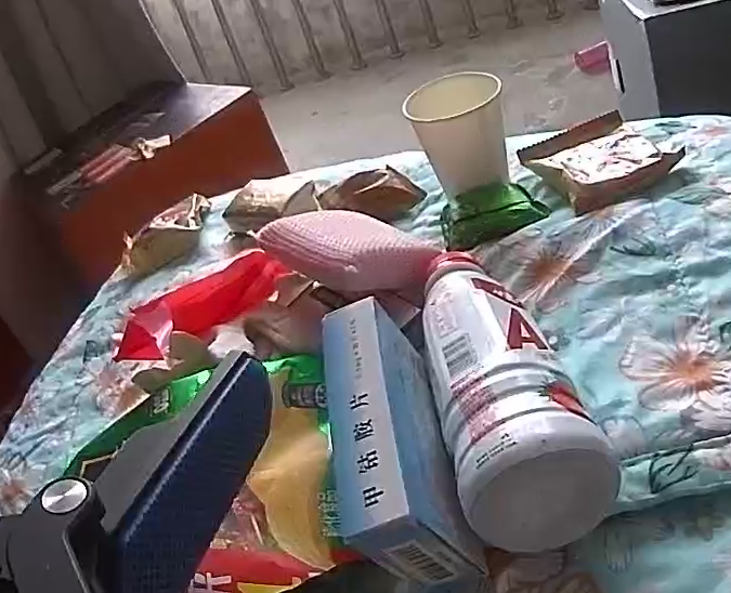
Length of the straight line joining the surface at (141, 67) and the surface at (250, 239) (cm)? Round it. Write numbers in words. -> one hundred five centimetres
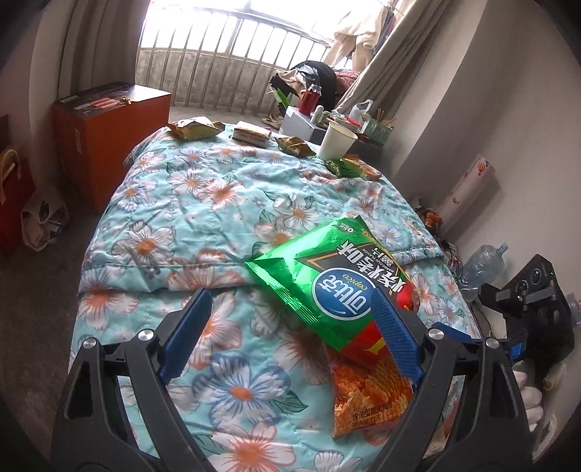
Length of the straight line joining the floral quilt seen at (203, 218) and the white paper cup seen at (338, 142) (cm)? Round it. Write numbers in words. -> thirty-four centimetres
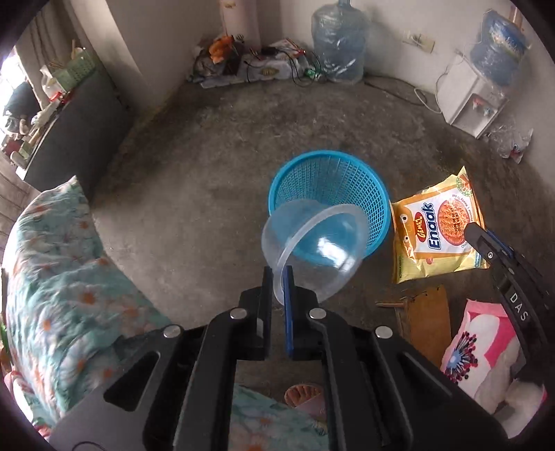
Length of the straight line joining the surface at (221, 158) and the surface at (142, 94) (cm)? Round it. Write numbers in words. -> sixty-five centimetres
